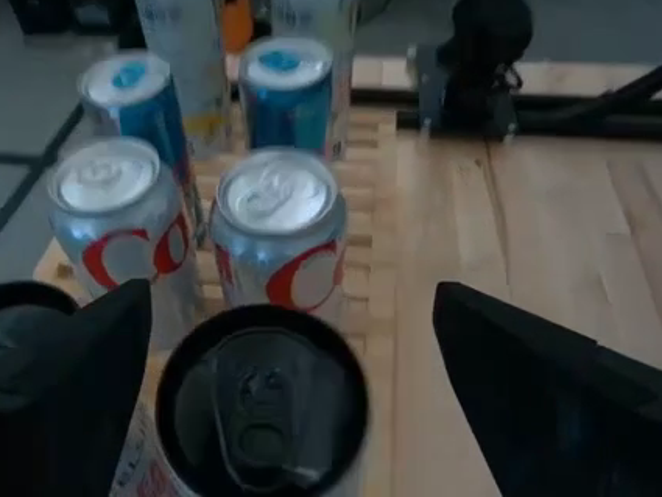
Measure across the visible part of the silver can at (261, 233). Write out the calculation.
Actual size ≈ 6.0 cm
Opposite edges: (211, 231), (347, 238)
Size in the image = √((347 − 211)² + (238 − 231)²) = 136 px
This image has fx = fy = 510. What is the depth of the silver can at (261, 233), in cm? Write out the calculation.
Depth = focal length × actual size ÷ size in the image = 510 × 6.0 ÷ 136 = 22.5 cm
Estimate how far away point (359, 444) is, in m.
0.117
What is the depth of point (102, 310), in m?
0.086
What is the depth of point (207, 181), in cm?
41.1
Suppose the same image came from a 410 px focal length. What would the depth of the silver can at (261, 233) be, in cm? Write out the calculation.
Depth = focal length × actual size ÷ size in the image = 410 × 6.0 ÷ 136 = 18.1 cm
